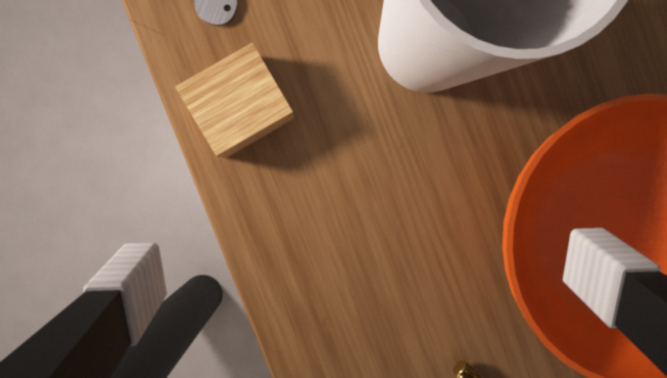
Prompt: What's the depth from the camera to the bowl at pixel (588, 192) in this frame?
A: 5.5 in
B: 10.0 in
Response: B

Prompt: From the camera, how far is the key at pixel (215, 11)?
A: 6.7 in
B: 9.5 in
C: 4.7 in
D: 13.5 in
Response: B

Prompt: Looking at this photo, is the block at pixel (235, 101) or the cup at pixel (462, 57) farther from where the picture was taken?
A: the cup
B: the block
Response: B

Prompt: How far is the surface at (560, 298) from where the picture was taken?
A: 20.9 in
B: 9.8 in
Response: B

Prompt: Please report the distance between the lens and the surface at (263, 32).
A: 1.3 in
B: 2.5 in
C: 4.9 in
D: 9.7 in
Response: D

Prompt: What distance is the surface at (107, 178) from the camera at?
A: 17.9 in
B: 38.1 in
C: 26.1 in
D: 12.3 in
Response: B

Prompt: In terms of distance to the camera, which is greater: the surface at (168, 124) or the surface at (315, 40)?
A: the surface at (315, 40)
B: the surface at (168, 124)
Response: B

